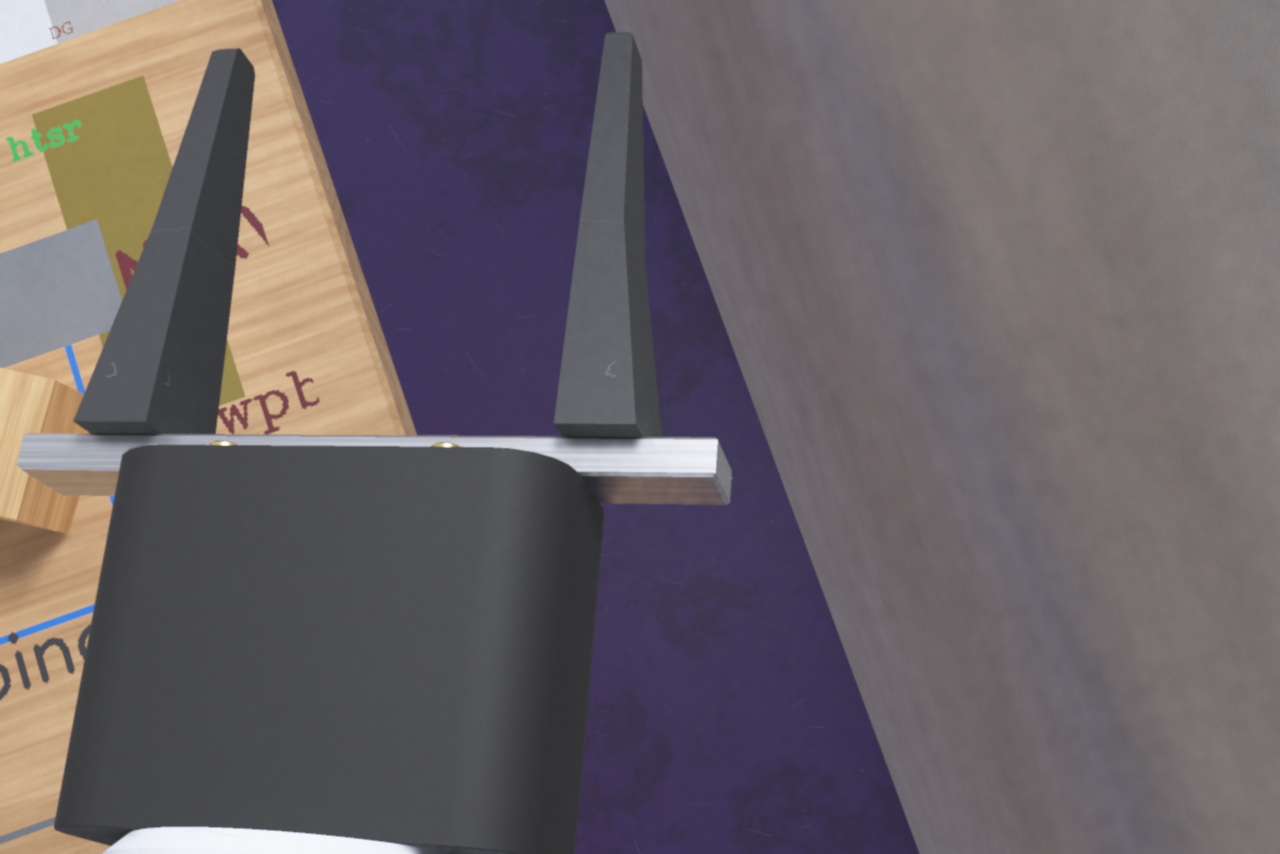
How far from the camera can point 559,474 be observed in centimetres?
24.9

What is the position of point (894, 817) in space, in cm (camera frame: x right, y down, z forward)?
(17.0, 26.0, 118.3)

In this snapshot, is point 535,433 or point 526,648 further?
point 535,433

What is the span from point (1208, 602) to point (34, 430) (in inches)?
11.17

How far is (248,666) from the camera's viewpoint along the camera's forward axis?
0.24 m

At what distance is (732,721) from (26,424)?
80.9cm

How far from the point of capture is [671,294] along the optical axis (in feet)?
4.09

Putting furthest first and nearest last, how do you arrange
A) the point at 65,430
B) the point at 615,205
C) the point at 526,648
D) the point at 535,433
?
1. the point at 535,433
2. the point at 65,430
3. the point at 615,205
4. the point at 526,648

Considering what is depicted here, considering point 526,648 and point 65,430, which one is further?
point 65,430

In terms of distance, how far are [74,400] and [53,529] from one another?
0.114 ft

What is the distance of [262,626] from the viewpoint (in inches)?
9.60

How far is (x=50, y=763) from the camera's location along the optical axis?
46.7 cm

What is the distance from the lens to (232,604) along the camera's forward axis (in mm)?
246

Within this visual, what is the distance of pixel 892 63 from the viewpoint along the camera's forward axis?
1.409ft

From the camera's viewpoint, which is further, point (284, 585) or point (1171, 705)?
point (1171, 705)

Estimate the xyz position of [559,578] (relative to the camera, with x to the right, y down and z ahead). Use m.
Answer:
(-0.011, 0.021, 0.246)

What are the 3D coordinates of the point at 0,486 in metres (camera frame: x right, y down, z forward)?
(-0.159, 0.015, 0.443)

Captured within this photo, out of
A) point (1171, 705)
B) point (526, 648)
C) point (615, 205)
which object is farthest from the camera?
point (1171, 705)

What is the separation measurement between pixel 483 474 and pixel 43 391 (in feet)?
0.78

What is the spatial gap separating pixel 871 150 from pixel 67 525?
24.1cm

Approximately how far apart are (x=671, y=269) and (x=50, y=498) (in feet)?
2.69

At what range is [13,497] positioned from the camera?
1.450ft

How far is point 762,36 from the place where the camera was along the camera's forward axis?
24.22 inches
